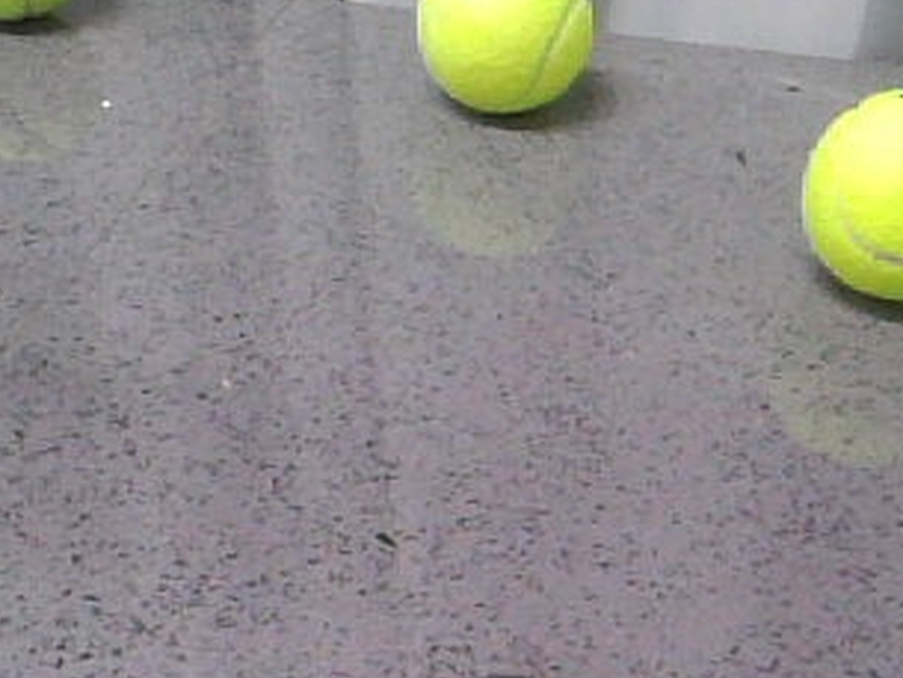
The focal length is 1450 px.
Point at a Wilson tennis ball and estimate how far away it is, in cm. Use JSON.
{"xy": [504, 19], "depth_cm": 53.7}
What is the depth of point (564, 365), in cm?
43.4
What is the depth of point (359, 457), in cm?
39.1
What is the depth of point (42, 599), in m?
0.339
